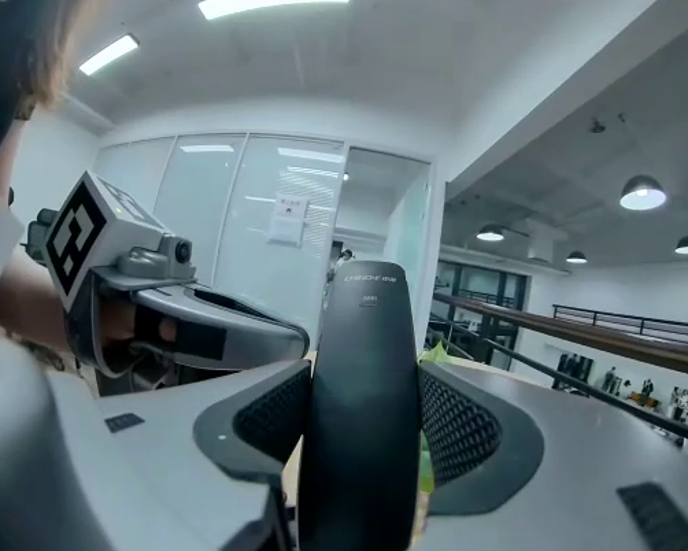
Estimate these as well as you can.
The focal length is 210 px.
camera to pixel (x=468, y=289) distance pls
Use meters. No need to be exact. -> Roughly 4.63 m from the viewpoint.
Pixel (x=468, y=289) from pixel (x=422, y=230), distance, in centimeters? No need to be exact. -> Straight line: 372 cm.
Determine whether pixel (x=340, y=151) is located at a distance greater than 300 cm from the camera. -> no
